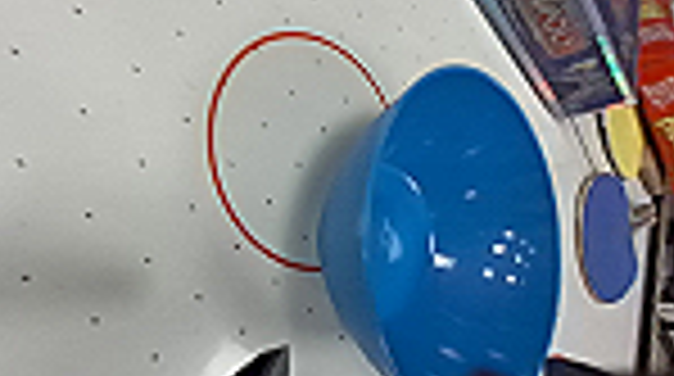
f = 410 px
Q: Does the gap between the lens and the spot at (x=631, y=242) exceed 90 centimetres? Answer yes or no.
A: no
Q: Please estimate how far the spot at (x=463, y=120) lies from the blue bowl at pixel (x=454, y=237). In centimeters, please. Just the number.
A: 7.7
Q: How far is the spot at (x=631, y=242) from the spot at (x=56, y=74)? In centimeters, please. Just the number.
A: 62.4
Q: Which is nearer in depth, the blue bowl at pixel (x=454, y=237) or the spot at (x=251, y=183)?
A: spot at (x=251, y=183)
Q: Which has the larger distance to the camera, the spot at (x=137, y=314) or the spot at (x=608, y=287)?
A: spot at (x=608, y=287)
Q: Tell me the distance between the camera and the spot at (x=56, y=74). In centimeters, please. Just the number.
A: 14.4
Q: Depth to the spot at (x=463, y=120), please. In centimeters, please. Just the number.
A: 22.3
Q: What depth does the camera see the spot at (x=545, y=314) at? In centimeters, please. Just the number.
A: 22.9
